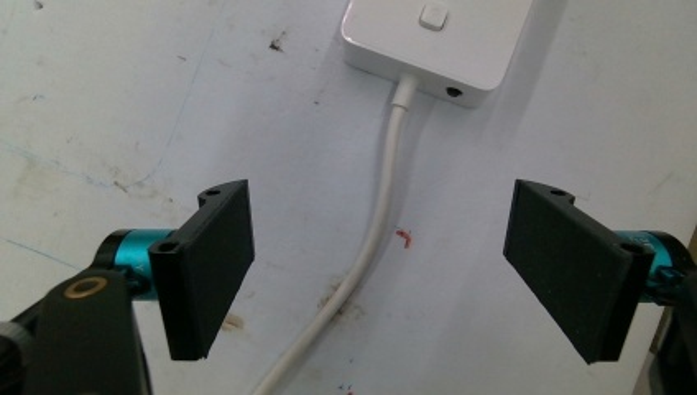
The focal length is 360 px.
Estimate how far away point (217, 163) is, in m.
0.212
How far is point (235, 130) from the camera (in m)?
0.212
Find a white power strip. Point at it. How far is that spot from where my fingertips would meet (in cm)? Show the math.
Where the fingertips would meet: at (379, 221), depth ≈ 11.4 cm
White power strip: at (441, 40), depth ≈ 17.7 cm
Ahead = object depth − fingertip depth = 17.7 − 11.4 = 6.3 cm
Right of the fingertips ≈ 3.7 cm
Down from the fingertips ≈ -8.6 cm
Straight-line distance = √(ahead² + right² + down²) = √(6.3² + 3.7² + (-8.6)²) = 11.3 cm
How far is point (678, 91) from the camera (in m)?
0.197
